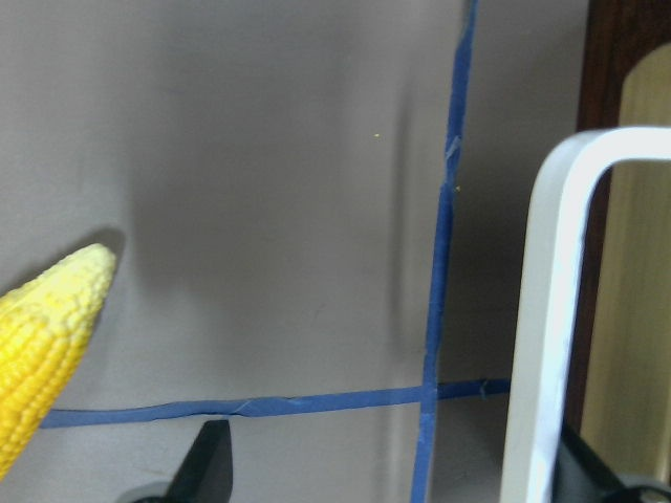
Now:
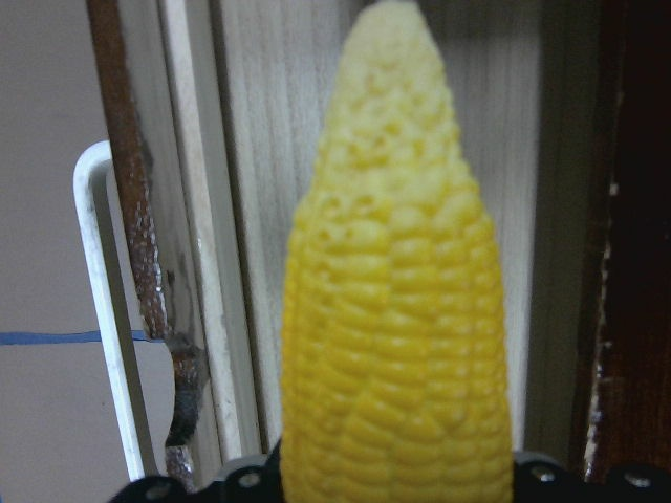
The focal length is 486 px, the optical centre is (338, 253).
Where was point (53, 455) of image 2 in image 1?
out of view
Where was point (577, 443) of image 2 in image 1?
on the gripper
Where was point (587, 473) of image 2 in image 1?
on the gripper
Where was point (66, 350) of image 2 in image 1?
[120, 432]
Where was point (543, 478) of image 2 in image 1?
on the gripper
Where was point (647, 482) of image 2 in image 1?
on the gripper
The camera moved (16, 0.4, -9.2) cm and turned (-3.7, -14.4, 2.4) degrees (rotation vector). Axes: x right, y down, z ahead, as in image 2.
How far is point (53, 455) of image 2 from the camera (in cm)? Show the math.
In image 1: out of view, so can't triangulate
Depth ≈ 37.8 cm
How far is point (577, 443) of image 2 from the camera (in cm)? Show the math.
In image 1: it moves with the camera, so can't triangulate
Depth ≈ 17.9 cm
